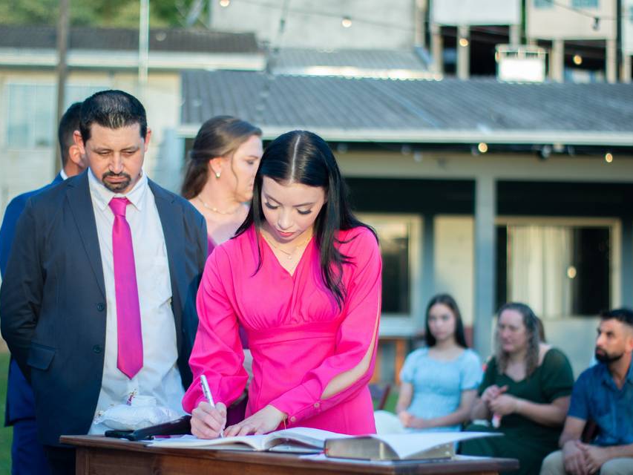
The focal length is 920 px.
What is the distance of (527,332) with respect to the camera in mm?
6266

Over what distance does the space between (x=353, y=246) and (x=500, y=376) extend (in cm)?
377

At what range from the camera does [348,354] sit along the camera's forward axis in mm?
2785

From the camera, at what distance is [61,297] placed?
10.7 ft

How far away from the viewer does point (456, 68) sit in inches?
1010

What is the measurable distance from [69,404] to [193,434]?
74cm

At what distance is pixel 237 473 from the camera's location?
233cm

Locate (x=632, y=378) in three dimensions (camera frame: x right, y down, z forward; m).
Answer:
(1.91, 0.85, 5.58)

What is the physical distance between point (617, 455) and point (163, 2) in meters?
27.5

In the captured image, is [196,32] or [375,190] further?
[196,32]

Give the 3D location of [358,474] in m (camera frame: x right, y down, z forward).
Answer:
(0.10, 0.55, 2.13)

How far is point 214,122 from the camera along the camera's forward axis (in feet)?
13.6

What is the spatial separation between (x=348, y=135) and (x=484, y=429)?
5660mm

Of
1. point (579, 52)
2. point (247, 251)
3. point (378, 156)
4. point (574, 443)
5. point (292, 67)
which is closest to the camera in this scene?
point (247, 251)

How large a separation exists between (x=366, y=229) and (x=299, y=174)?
0.34 m

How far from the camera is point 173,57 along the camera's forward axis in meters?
17.2

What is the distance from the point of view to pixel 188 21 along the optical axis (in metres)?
24.3

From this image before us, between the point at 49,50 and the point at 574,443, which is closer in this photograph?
the point at 574,443

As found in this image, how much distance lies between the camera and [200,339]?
9.57 ft

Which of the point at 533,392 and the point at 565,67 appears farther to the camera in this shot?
the point at 565,67

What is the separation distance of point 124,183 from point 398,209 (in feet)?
40.4

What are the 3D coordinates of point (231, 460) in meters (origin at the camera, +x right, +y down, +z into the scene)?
(-0.21, 0.56, 2.31)

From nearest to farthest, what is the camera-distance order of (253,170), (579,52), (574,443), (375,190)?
1. (253,170)
2. (574,443)
3. (375,190)
4. (579,52)
